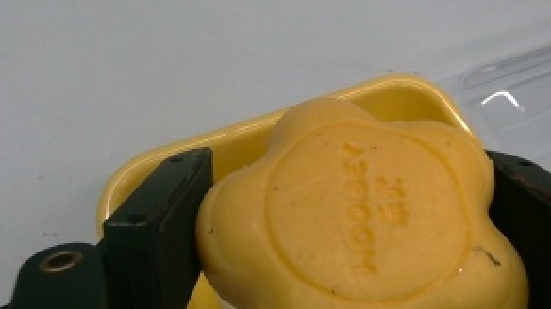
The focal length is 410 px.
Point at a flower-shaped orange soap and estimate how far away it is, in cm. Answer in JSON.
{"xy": [355, 251], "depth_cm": 6.5}
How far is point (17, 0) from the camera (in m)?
0.20
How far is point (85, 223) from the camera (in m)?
0.16
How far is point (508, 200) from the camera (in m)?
0.08
